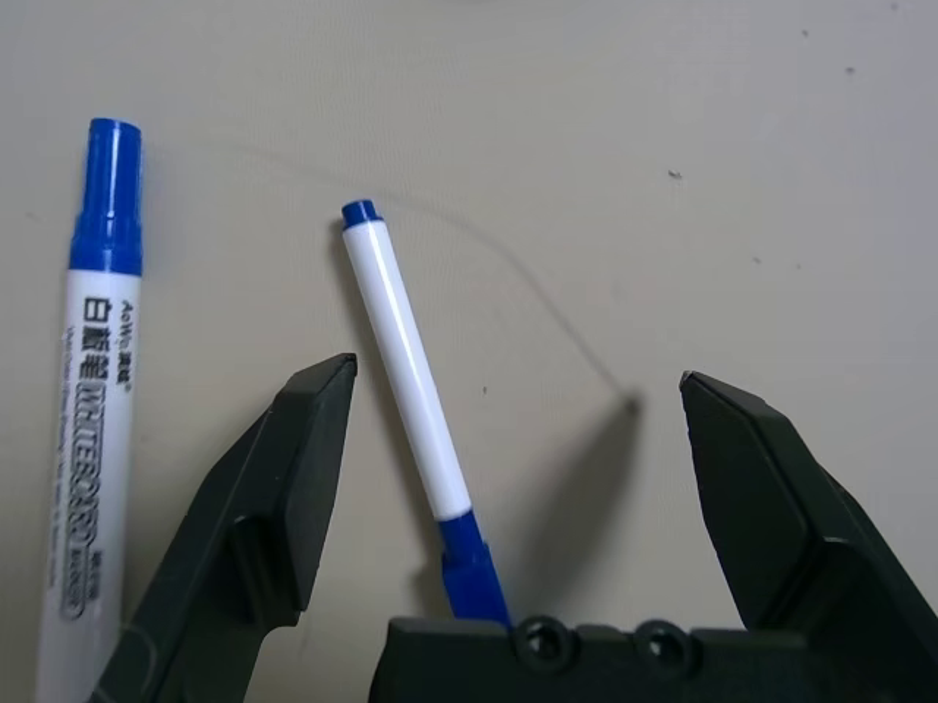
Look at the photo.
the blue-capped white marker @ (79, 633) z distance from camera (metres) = 0.126
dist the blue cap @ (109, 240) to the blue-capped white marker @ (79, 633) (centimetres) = 8.6
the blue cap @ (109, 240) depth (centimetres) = 12.3
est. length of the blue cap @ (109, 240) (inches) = 1.3
